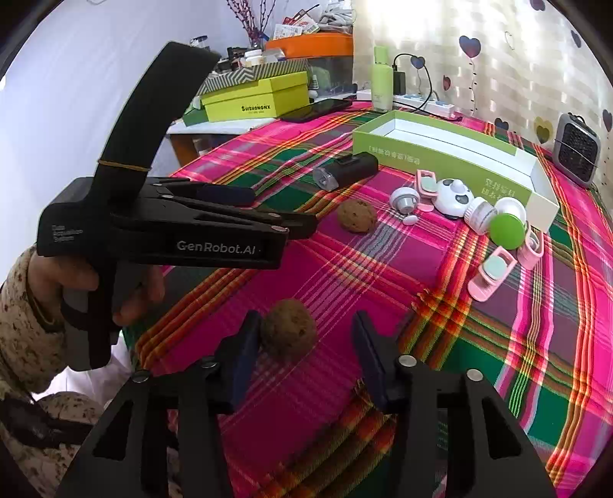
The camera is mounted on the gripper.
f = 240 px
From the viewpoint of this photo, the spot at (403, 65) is 48.6 cm away.
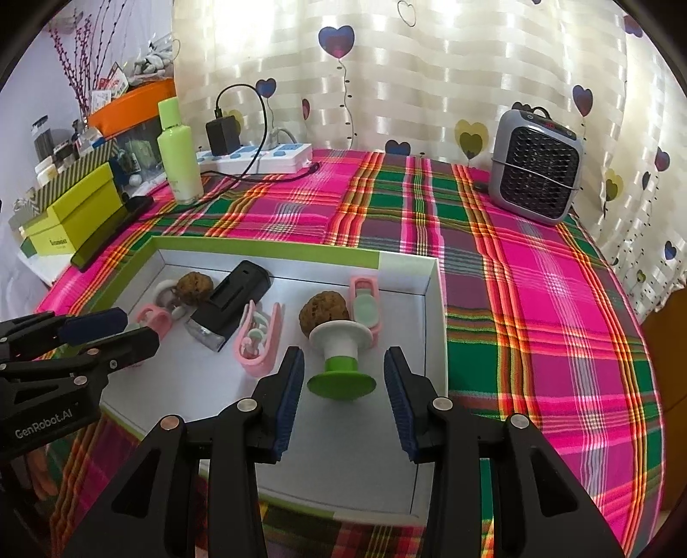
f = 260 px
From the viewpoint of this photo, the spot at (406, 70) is 31.6 cm away.
